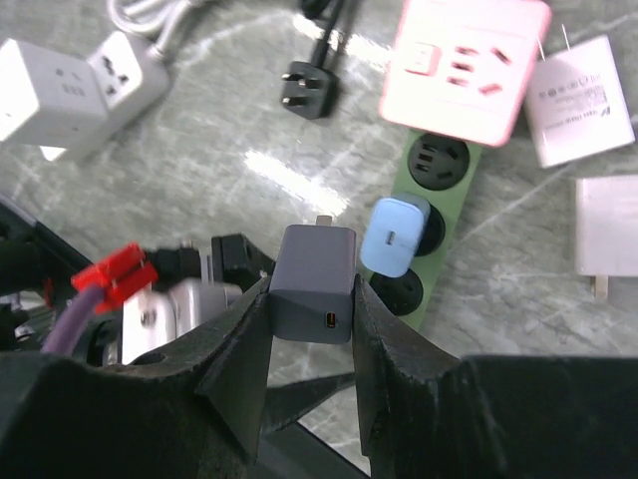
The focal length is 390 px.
> A laser rangefinder at the camera fires one pulse that strikes both the plug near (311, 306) and the white adapter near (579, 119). Does the reflection off the plug come back earlier? Answer in JSON.
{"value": "yes"}
> Between the white adapter and the plug, which would min() with key set to pixel x return, the white adapter or the plug? Answer in JSON.
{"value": "the plug"}
> If you cut the photo vertically between the white adapter and the plug, would the plug be on the left-hand piece? Answer in JSON.
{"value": "yes"}
> Would the plug need a longer hook than the blue charger to pull it in to the camera? Answer in JSON.
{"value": "no"}
